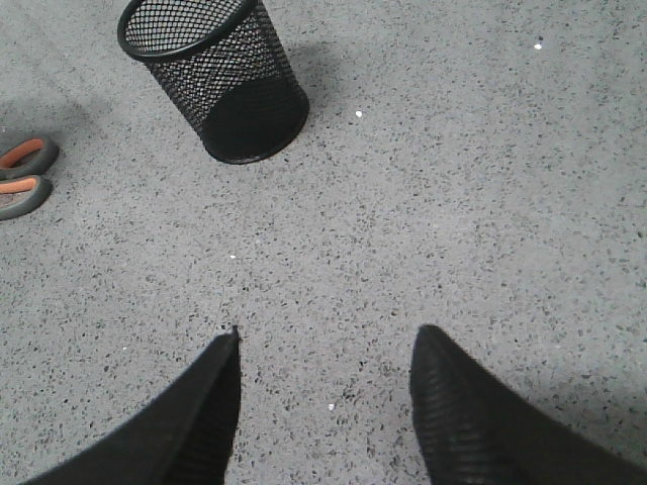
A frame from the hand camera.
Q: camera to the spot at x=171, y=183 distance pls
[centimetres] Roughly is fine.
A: 35 centimetres
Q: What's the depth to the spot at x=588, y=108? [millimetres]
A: 283 millimetres
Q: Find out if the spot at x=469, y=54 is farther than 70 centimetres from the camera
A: no
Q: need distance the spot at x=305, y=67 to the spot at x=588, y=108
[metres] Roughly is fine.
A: 0.20 metres
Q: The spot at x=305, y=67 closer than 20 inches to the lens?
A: yes
